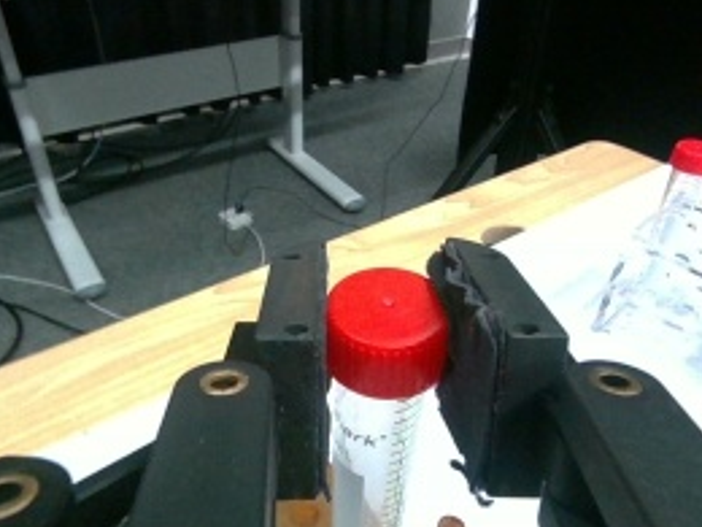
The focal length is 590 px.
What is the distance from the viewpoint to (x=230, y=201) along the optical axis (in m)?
1.708

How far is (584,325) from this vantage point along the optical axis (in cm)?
38.3

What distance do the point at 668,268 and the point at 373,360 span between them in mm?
303

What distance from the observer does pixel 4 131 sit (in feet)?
6.010

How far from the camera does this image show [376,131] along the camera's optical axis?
7.050 ft

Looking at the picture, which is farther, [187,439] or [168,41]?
[168,41]

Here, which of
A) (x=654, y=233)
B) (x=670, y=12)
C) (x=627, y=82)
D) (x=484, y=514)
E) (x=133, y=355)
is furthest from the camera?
(x=627, y=82)

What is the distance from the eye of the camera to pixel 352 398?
90mm

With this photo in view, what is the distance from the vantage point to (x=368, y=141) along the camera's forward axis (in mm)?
2060

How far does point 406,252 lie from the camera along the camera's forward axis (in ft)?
1.570

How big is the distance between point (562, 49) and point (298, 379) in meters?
1.551

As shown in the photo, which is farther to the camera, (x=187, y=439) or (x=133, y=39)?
(x=133, y=39)

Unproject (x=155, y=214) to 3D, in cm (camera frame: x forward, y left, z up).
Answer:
(164.4, 55.5, 13.7)

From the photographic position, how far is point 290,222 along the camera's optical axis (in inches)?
63.92

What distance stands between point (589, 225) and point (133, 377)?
36.5 cm

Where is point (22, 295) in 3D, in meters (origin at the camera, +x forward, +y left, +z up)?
(1.334, 0.766, -0.076)

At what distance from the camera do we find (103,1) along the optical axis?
1.637m

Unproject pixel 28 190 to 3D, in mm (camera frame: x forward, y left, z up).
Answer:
(1700, 957, 216)

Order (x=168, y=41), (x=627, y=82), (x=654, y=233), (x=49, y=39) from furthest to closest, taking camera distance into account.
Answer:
1. (x=168, y=41)
2. (x=49, y=39)
3. (x=627, y=82)
4. (x=654, y=233)

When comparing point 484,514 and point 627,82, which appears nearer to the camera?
point 484,514

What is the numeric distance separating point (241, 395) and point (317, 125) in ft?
7.129

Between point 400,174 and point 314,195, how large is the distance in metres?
0.306

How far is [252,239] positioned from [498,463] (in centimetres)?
150.4
